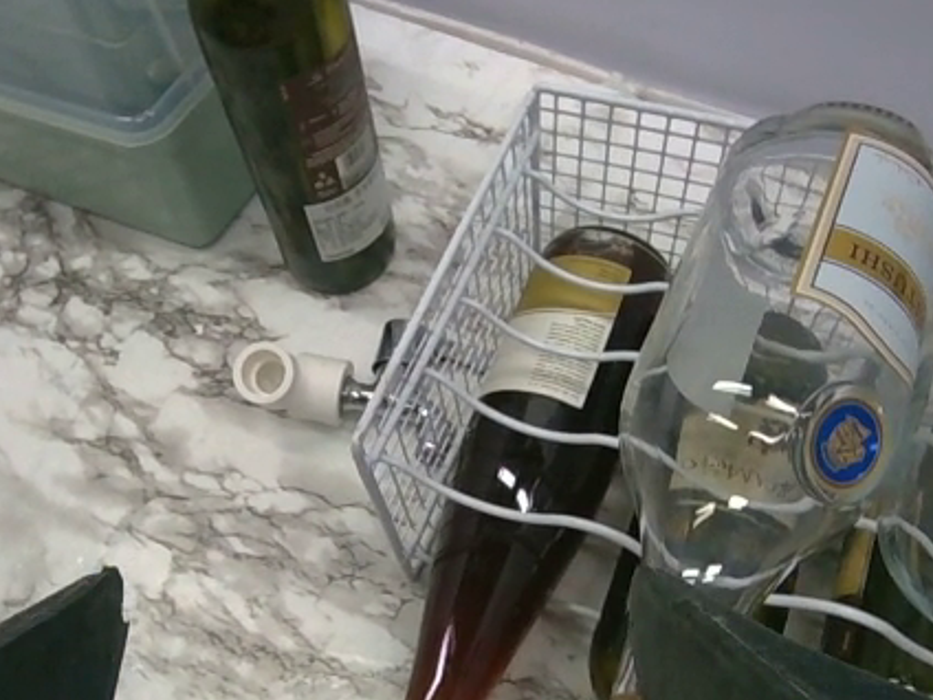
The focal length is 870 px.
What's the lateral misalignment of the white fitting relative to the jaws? 2.1 inches to the left
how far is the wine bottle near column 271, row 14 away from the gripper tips 12.9 inches
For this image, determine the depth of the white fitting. 18.2 inches
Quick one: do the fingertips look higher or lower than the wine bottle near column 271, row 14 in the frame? lower
